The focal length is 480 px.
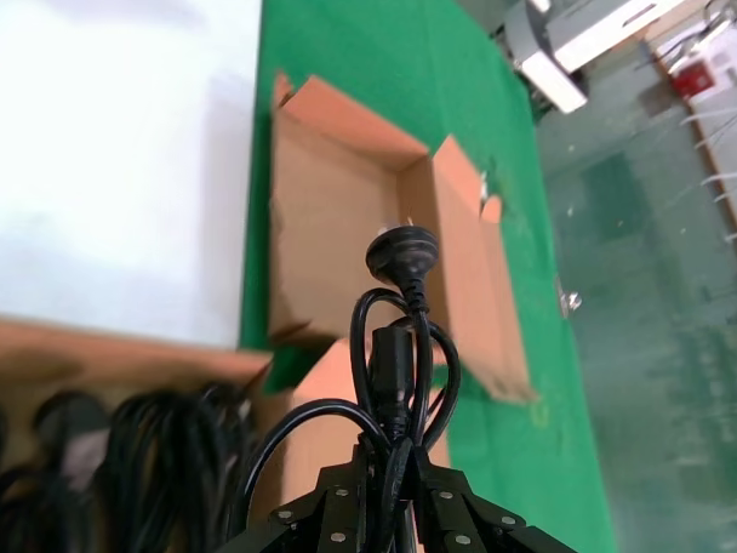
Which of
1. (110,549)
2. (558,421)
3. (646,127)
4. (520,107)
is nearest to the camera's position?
(110,549)

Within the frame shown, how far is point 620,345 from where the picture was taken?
3.20 meters

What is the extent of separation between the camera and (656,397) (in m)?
3.35

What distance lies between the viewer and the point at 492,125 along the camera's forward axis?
2.723 ft

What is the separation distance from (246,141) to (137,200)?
0.13 metres

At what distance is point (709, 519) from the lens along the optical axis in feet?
10.91

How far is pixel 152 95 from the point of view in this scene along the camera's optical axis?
37.7 cm

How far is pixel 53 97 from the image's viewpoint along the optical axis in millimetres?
321

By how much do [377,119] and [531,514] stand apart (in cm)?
47.1

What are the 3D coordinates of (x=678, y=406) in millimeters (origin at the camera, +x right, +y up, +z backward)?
(2370, -998, -3603)

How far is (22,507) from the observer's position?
0.744ft

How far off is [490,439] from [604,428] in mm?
2721

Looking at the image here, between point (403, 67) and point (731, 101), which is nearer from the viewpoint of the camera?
point (403, 67)

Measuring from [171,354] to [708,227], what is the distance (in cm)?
695.9

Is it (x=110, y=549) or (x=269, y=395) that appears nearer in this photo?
(x=110, y=549)

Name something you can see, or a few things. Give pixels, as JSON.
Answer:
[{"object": "bundled power cord", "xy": [390, 343]}]

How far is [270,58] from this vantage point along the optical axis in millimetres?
490

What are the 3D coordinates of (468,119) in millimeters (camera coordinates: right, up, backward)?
(161, 254, -772)
